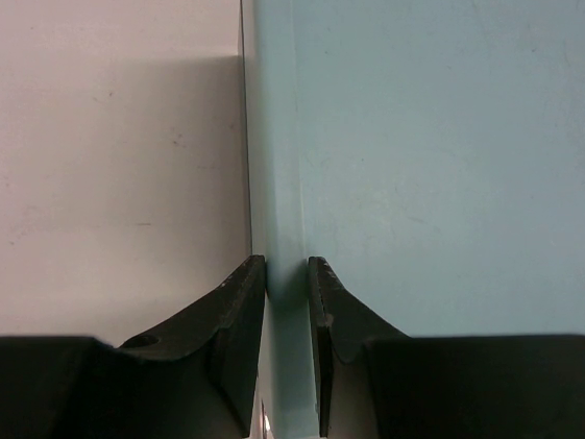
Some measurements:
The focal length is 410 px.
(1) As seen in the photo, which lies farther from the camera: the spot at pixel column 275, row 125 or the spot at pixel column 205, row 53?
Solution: spot at pixel column 205, row 53
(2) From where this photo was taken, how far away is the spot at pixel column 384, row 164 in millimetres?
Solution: 189
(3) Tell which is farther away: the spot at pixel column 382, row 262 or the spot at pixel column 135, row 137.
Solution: spot at pixel column 135, row 137
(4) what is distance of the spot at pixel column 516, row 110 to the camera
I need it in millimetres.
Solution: 199
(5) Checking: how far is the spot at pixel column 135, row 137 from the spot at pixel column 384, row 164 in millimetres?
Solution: 203
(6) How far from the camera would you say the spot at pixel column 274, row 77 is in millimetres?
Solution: 140
